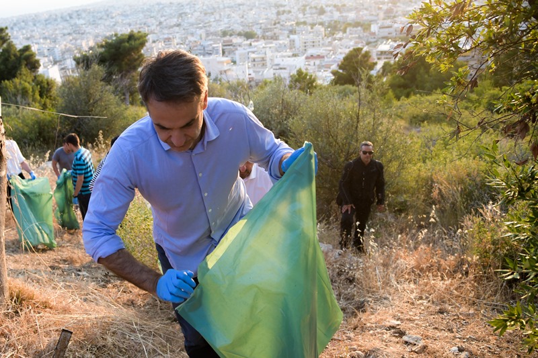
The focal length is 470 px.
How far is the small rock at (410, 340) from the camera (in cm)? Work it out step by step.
Endpoints: (402, 338), (422, 341)
Actual size ≈ 13.7 cm
Apparent size = √((422 − 402)² + (341 − 338)²) = 20 px
Distance = focal length × actual size ÷ apparent size = 470 × 13.7 ÷ 20 = 321.9 cm
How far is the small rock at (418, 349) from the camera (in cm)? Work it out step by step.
Endpoints: (414, 352), (426, 344)
Actual size ≈ 9.3 cm
Apparent size = √((426 − 414)² + (352 − 344)²) = 14 px
Distance = focal length × actual size ÷ apparent size = 470 × 9.3 ÷ 14 = 312.2 cm
